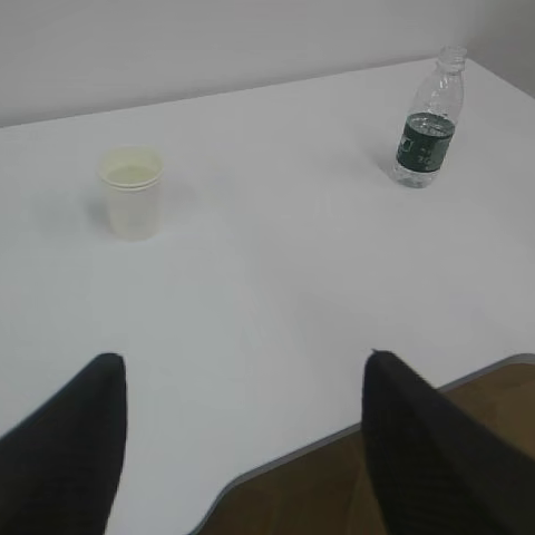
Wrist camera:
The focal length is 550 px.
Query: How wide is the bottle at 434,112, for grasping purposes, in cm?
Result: 5.6
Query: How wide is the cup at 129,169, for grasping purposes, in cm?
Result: 5.4
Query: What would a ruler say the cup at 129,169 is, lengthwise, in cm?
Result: 10.3
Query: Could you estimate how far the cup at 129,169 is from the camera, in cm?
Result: 59.8
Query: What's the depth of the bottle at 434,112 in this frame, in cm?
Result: 65.2
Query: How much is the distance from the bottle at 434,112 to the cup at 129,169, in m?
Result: 0.362
